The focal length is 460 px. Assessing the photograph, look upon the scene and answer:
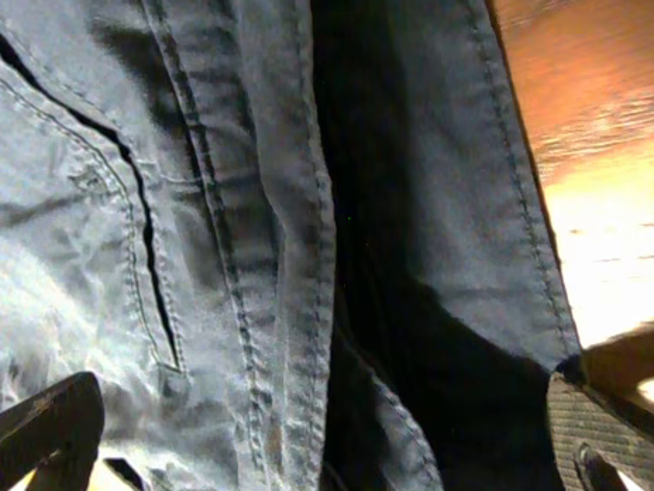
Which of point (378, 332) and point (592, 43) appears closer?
point (592, 43)

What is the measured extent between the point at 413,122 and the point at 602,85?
3.7cm

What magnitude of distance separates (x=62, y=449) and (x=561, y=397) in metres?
0.095

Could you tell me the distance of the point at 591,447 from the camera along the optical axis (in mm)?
81

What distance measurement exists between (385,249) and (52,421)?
0.260ft

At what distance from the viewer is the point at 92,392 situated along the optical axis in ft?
0.300

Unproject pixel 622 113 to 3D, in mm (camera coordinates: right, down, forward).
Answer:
(46, -21, 71)

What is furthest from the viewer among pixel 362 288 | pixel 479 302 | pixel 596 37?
pixel 362 288

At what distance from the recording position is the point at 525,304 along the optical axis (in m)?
0.094

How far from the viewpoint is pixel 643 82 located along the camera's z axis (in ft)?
0.223

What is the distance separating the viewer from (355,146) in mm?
112

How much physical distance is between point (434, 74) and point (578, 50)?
2.6 centimetres

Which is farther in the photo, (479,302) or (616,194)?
(479,302)

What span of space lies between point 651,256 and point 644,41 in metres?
0.034

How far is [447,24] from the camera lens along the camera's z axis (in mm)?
84

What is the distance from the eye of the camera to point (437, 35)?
86mm

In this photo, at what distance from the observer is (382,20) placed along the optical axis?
0.093 m

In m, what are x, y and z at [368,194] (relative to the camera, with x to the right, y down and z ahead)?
(0.010, -0.013, 0.114)

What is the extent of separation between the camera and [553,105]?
0.077 metres

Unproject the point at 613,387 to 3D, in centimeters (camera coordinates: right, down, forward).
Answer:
(5.5, 2.7, 8.8)

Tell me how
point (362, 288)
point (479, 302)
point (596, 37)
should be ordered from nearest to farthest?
point (596, 37) → point (479, 302) → point (362, 288)
